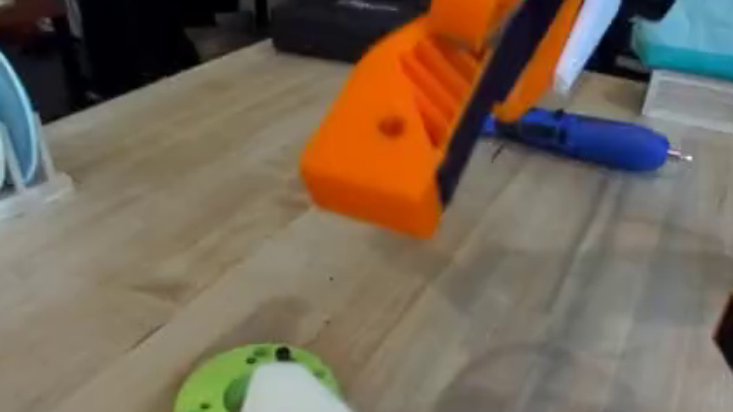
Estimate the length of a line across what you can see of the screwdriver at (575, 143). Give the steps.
Real size ~ 4.4 cm
Edges: (573, 159), (581, 116)
Size in pixels = sqrt((581 - 573)**2 + (159 - 116)**2) = 44 px
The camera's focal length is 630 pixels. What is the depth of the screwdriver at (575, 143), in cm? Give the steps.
Depth = focal length * real size / size in pixels = 630 * 4.4 / 44 = 63.0 cm
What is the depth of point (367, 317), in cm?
44.2
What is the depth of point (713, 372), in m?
0.425
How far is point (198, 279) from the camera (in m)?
0.462
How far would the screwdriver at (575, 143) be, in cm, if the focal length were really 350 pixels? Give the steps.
Depth = focal length * real size / size in pixels = 350 * 4.4 / 44 = 35.0 cm
